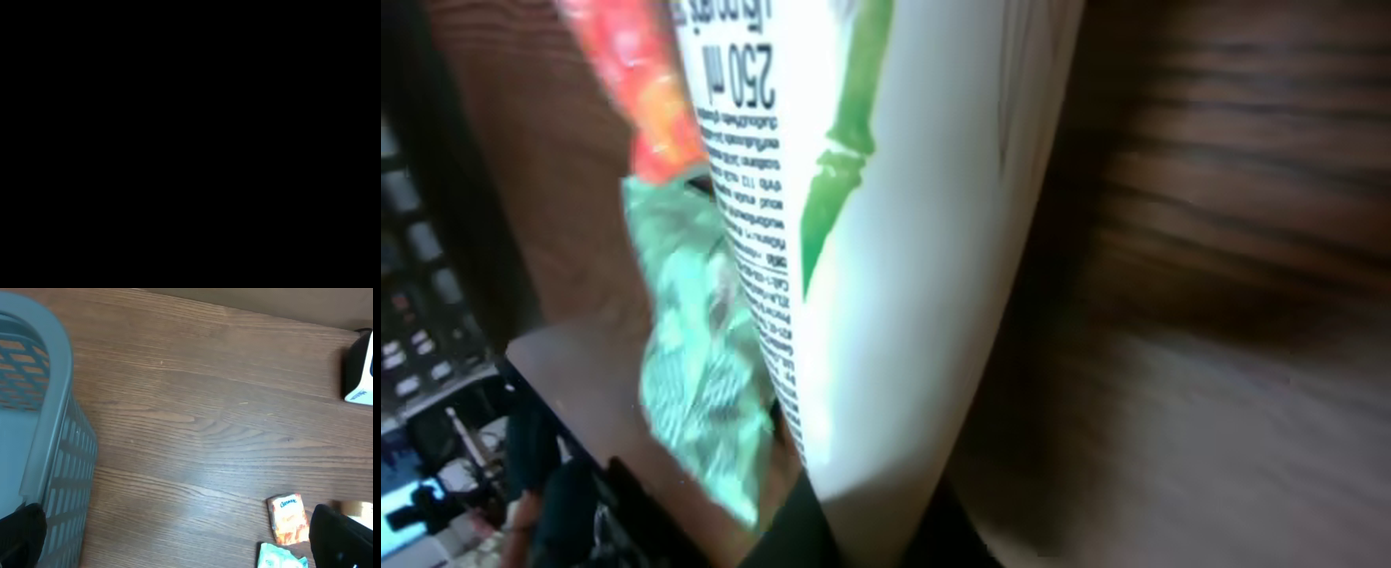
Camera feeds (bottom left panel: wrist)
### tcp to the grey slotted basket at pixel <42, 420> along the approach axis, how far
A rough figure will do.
87 millimeters.

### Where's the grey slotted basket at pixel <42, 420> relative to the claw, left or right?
Left.

